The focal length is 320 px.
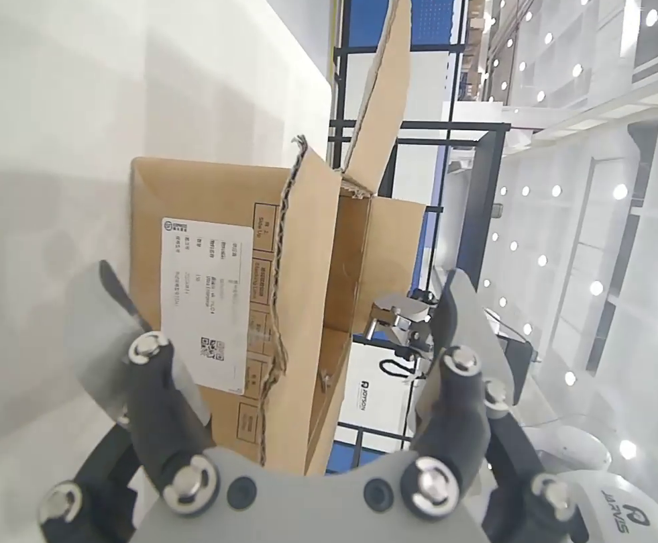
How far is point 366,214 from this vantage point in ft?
1.451

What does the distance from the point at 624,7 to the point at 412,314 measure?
567.3 cm

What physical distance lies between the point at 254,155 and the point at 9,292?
0.327 metres

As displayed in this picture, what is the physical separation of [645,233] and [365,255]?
521.1cm

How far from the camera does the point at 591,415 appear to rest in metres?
4.295

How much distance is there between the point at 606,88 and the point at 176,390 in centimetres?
573.0

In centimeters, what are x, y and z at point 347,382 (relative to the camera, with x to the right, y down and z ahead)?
(21.2, 125.8, 367.8)

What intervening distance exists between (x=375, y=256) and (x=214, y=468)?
1.402 feet

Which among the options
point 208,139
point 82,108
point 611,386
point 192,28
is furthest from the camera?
point 611,386

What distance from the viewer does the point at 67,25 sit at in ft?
0.531

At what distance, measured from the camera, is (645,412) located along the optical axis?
3593 millimetres

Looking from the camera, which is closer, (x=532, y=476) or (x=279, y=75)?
(x=532, y=476)

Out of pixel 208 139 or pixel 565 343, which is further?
pixel 565 343

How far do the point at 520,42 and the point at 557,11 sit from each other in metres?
0.626

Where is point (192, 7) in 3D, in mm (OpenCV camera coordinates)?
(-119, -232, 262)

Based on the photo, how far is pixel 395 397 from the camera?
3607 mm

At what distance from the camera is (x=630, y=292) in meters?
4.048

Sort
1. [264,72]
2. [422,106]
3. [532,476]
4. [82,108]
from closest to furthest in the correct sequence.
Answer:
1. [532,476]
2. [82,108]
3. [264,72]
4. [422,106]

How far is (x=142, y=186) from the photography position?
0.217 metres

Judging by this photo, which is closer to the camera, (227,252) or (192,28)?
(227,252)

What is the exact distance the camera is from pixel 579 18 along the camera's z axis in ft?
14.295

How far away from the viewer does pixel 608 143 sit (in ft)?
14.685

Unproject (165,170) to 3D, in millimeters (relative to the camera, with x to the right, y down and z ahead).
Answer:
(-109, -67, 207)
